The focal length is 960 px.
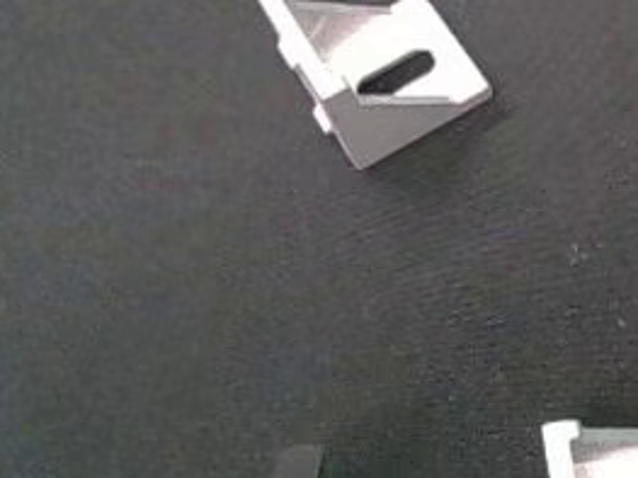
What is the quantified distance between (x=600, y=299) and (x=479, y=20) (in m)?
0.082

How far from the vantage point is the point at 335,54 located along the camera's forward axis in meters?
0.242

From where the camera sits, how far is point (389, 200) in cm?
23.7

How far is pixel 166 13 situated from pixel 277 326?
99 mm

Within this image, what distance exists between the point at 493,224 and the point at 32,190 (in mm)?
122

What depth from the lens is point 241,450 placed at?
22.5 centimetres

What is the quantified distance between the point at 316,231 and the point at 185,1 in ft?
0.270

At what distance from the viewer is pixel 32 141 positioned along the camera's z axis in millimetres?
267

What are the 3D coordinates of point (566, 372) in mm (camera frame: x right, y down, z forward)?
(56, 30, 213)

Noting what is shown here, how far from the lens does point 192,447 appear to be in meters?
0.228

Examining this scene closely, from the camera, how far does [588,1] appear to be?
24.3 cm

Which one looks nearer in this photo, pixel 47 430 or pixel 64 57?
pixel 47 430

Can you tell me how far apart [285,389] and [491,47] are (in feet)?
0.332

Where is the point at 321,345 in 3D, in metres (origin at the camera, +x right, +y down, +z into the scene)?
(0.001, 0.025, 0.229)

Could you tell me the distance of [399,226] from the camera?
234mm

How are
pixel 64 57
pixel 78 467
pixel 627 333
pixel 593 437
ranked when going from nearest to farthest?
pixel 593 437, pixel 627 333, pixel 78 467, pixel 64 57

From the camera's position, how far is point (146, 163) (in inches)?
10.10

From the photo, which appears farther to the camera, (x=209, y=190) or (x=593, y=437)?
(x=209, y=190)

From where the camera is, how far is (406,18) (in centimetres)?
24.4

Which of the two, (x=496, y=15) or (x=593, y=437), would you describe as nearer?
(x=593, y=437)

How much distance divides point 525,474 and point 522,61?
10.3cm

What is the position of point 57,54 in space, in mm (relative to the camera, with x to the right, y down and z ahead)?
(-73, -52, 276)

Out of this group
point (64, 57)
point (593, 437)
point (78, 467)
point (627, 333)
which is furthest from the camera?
point (64, 57)
